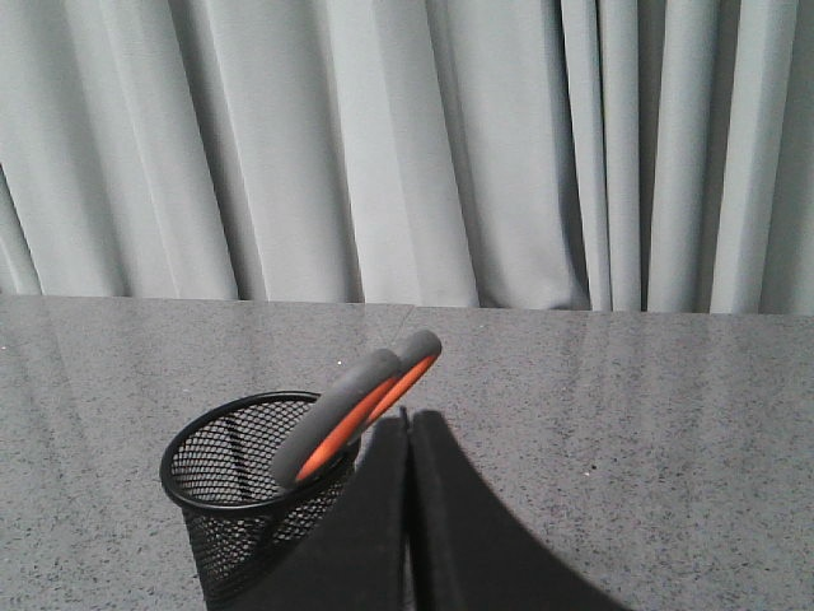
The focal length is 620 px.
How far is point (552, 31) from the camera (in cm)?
56.6
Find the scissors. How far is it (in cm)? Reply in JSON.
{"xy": [374, 382], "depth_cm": 19.9}
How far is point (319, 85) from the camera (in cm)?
64.1
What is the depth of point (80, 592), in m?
0.335
